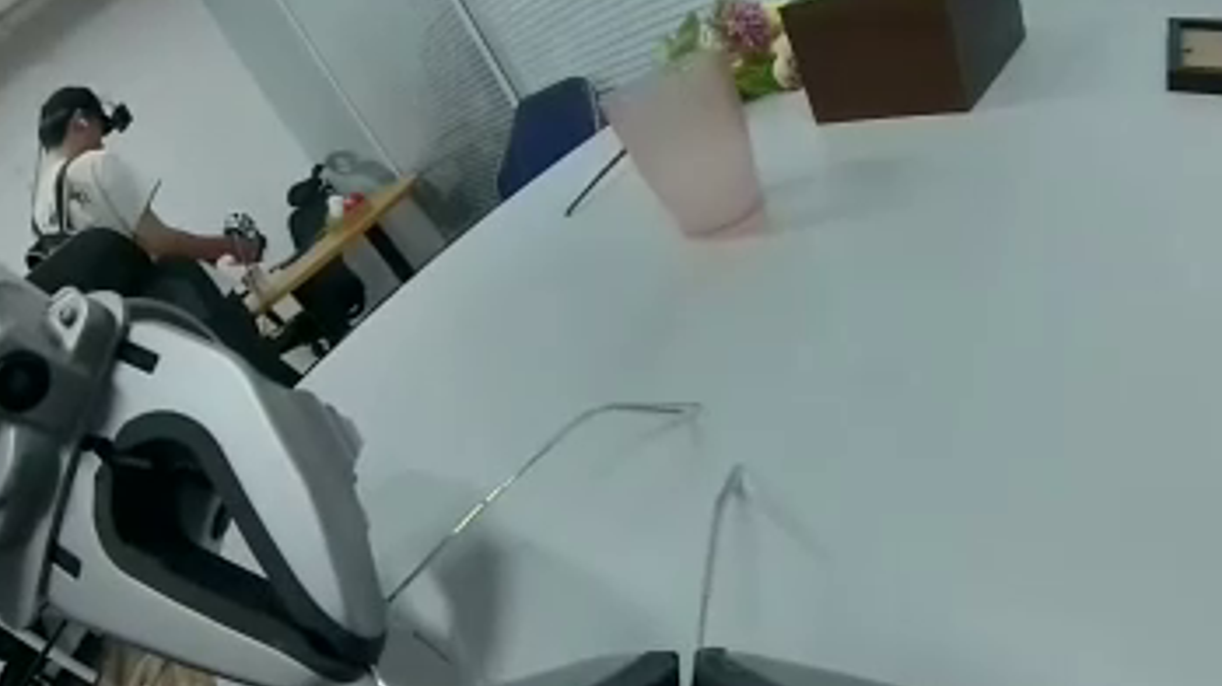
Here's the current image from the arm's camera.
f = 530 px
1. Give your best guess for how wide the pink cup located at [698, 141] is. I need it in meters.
0.070 meters
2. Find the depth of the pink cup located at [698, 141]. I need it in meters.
0.280 meters
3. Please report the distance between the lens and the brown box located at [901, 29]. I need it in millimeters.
297 millimeters
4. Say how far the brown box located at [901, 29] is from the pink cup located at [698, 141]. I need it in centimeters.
17.0 centimeters
